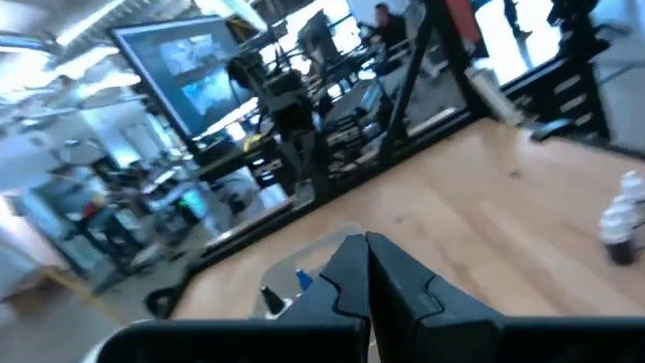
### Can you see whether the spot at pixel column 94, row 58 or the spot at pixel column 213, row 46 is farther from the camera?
the spot at pixel column 94, row 58

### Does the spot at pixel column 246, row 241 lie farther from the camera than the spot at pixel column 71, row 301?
nope

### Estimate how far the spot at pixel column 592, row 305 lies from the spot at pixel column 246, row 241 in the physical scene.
about 0.645 m

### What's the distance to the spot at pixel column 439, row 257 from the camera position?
about 0.406 m

